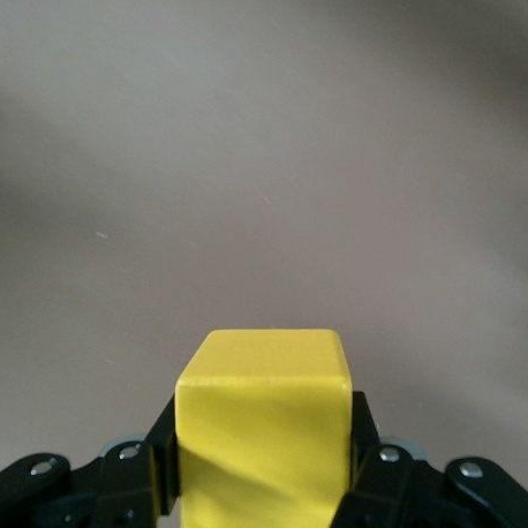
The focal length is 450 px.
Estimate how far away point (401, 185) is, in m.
0.487
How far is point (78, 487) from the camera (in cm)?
10.8
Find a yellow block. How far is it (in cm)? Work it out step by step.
Location: (262, 396)
Edge pixels: (176, 428), (349, 428)
Size in pixels = 349 - 176 = 173 px
Actual size ≈ 5.1 cm
Distance = focal length · actual size / size in pixels = 450 · 5.1 / 173 = 13.3 cm
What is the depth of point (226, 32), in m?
0.472
